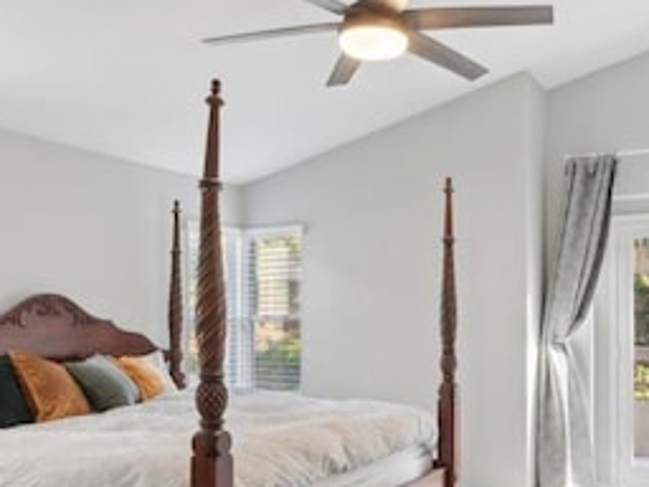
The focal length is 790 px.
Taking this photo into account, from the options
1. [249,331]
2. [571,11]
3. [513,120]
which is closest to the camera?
[571,11]

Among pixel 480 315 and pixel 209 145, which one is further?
pixel 480 315

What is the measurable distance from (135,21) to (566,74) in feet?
9.52

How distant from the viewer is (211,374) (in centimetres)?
289

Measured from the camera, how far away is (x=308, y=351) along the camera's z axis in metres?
6.20

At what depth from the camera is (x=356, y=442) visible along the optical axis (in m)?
3.67

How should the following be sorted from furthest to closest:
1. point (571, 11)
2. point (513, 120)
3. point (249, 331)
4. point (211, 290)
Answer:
point (249, 331), point (513, 120), point (571, 11), point (211, 290)

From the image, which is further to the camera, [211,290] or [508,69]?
[508,69]

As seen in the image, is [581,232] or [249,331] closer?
[581,232]

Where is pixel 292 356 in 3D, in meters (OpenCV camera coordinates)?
(-0.23, 0.92, 6.39)

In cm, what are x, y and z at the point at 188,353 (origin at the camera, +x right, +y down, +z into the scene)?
(-96, 83, 594)

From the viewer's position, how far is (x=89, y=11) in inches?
151

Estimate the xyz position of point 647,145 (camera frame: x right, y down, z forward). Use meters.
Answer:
(2.19, -0.66, 5.14)

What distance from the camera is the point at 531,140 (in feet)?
17.3

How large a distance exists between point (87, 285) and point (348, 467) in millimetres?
2515

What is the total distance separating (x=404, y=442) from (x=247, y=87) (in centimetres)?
228

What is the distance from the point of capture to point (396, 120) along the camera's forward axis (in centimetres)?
584

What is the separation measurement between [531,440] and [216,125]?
10.3 feet

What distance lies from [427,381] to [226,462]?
9.55ft

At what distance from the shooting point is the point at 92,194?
545 cm

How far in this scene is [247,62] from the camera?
15.0ft

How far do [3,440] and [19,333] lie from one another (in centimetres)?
125

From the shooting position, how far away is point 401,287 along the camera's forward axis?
5.73m
